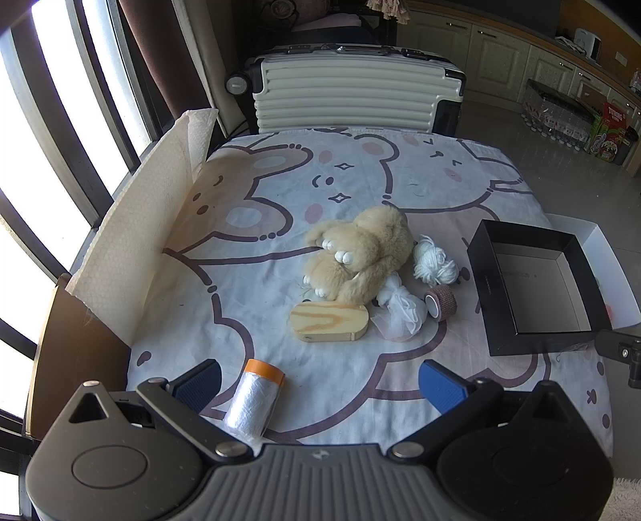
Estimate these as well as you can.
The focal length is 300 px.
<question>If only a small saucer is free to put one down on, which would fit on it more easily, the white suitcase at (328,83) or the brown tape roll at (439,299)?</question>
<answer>The brown tape roll</answer>
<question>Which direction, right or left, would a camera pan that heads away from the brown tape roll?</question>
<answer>Left</answer>
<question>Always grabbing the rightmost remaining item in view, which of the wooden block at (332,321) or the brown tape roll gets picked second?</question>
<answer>The wooden block</answer>
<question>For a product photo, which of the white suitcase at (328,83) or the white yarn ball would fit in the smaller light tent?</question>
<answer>The white yarn ball</answer>
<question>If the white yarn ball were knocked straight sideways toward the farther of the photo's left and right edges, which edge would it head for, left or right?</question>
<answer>Left</answer>
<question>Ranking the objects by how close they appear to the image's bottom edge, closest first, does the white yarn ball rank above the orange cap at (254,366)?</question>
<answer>No</answer>
